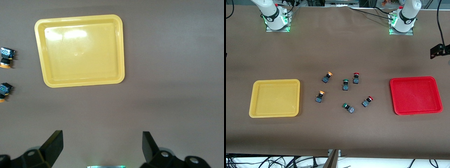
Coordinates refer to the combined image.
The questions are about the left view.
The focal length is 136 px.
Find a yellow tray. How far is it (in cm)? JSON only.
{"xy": [82, 49], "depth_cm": 55.5}
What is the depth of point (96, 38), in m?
0.547
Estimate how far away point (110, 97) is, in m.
0.604
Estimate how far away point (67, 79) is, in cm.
58.3
